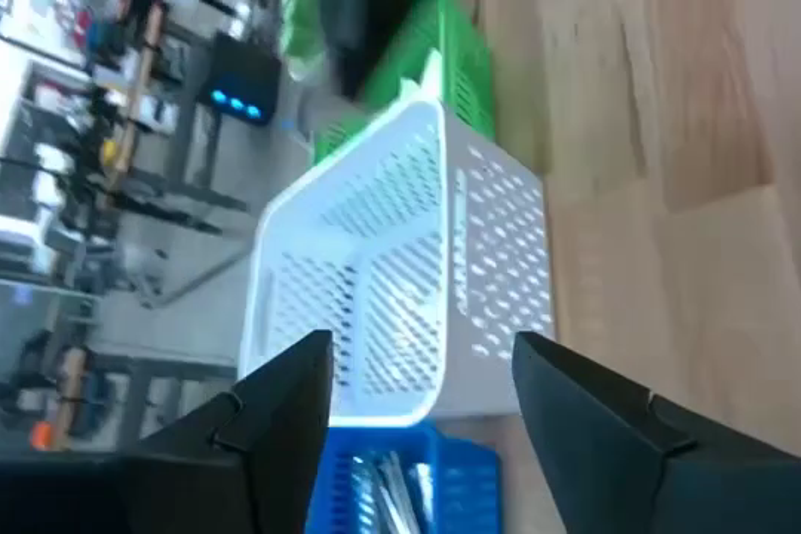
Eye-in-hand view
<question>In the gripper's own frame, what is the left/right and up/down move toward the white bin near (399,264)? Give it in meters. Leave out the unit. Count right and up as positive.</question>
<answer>[-0.005, -0.059]</answer>
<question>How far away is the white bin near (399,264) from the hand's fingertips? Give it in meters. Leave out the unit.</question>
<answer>0.240</answer>
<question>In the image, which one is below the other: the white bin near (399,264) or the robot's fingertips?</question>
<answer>the robot's fingertips</answer>
